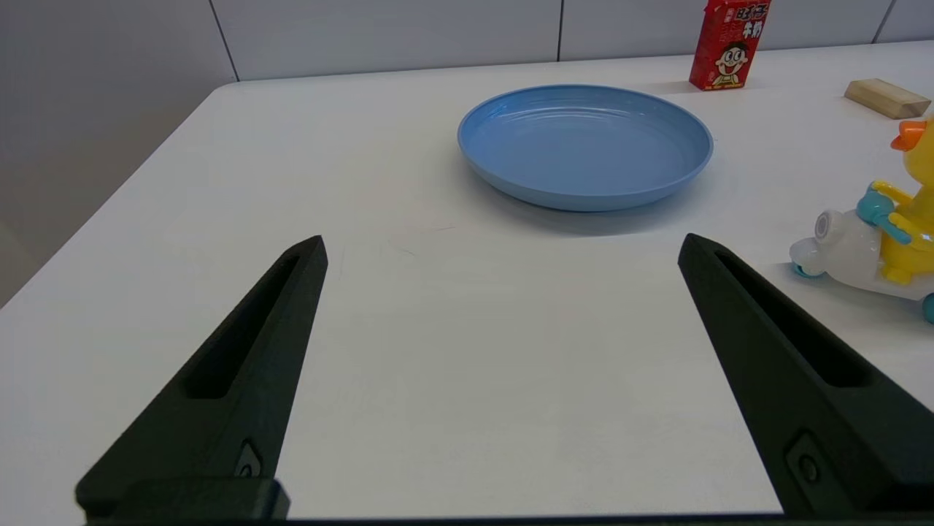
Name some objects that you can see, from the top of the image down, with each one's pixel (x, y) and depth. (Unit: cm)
red milk carton: [731, 30], 46.5 cm
wooden block: [893, 101], 43.0 cm
blue plate: [575, 147], 39.9 cm

